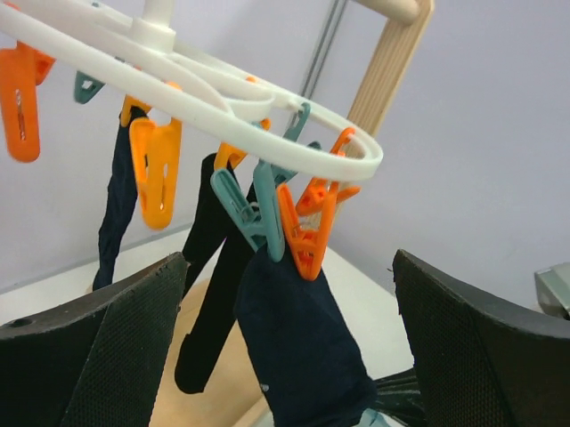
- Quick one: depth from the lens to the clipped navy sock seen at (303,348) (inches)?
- 8.2 inches.
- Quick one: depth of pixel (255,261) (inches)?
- 7.4 inches.
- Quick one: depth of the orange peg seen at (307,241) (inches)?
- 7.4 inches.
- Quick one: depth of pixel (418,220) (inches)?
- 34.0 inches.
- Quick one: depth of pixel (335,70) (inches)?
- 34.9 inches.
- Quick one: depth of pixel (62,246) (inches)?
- 24.2 inches.
